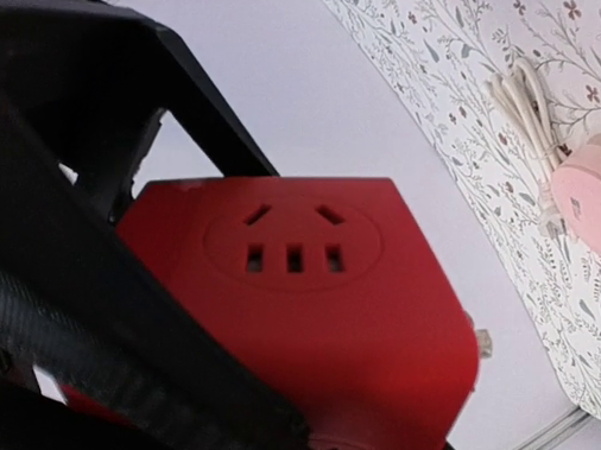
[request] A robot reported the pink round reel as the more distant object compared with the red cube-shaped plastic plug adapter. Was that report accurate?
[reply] yes
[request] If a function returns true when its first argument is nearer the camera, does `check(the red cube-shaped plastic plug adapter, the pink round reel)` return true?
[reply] yes
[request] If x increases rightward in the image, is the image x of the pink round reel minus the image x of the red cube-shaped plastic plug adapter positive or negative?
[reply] positive
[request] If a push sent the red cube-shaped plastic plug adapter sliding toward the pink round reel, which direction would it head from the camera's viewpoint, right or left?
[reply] right
